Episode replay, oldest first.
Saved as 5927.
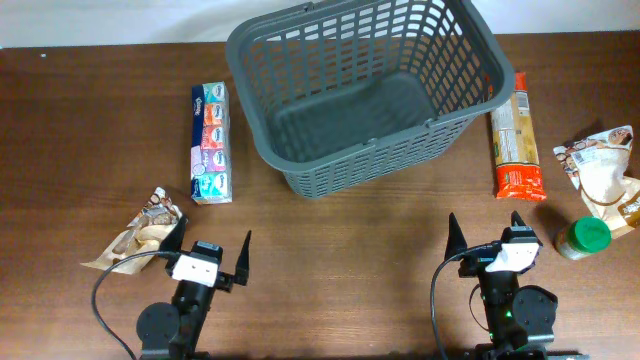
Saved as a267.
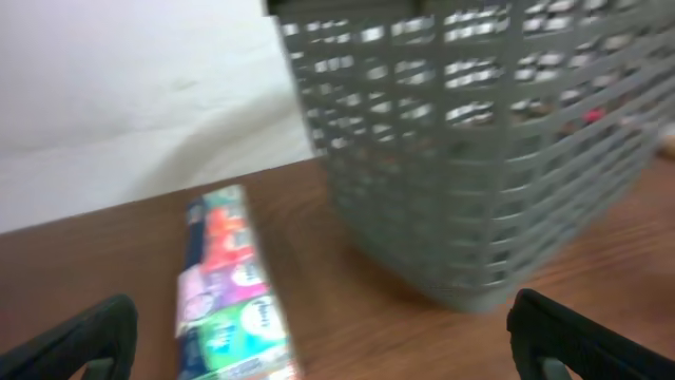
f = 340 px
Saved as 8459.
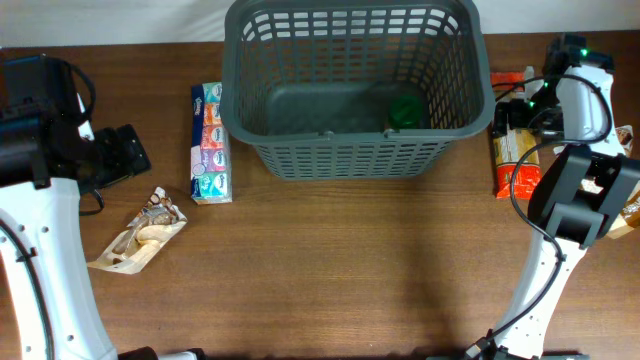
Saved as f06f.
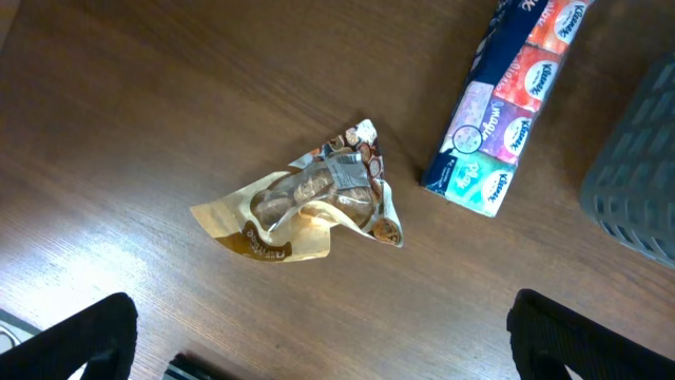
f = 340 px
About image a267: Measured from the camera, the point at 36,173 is 0.519 meters away.
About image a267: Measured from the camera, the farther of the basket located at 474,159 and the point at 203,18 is the point at 203,18.
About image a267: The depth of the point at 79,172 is 0.537 meters.
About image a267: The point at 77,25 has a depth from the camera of 0.457 meters.
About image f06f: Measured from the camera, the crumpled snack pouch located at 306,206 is 0.353 meters away.
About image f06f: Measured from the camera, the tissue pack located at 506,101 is 0.319 meters away.
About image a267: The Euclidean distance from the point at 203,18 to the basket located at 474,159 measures 0.467 meters.
